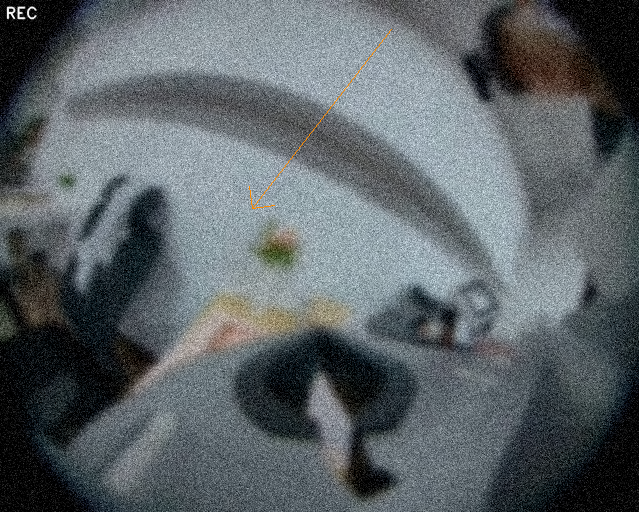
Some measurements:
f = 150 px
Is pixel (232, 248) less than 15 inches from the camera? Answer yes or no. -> no
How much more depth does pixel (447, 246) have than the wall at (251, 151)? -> 12.6 inches
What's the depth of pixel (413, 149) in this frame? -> 18.3 inches
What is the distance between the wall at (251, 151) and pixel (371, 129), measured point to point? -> 17.9 inches
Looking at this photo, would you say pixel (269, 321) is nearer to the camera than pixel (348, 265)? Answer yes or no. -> yes
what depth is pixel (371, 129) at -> 16.3 inches
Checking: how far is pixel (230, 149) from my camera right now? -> 18.5 inches
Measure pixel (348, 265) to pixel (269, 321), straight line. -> 16.3 inches
